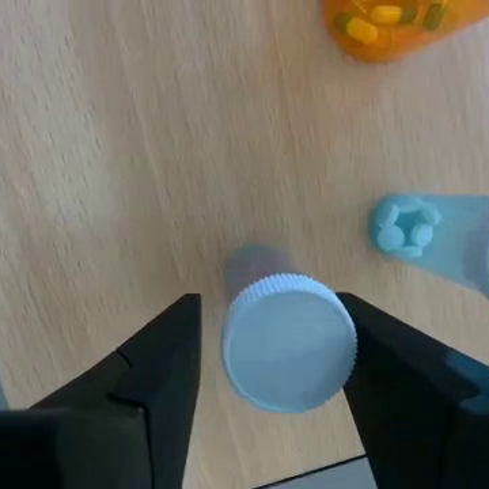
Prompt: Suppose the orange bottle at (x=381, y=27) gets nudged to the right in the picture; would it end up more centred?
Response: no

Prompt: In a mirror-image copy of this photo, is the orange bottle at (x=381, y=27) to the right or left of the white cap at (x=290, y=345)?
Response: left

Prompt: Suppose a radar at the camera lens pinged once. Would the echo off the white cap at (x=290, y=345) arrive after the echo off the orange bottle at (x=381, y=27)?
Response: no

Prompt: Using a depth slice that isolates whichever of the orange bottle at (x=381, y=27) and the white cap at (x=290, y=345) is nearer, would the slice contain the white cap at (x=290, y=345)?
Response: yes

